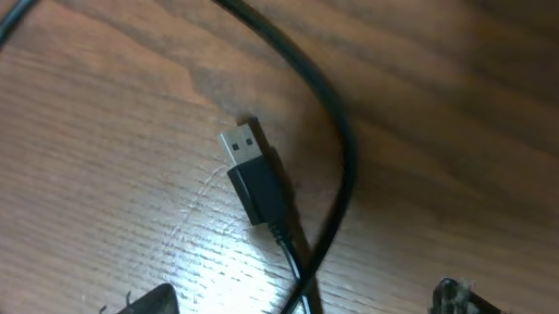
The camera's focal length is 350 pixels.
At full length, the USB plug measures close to 36 mm.
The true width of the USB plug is 15 mm.
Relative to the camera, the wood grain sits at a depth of 116 mm.
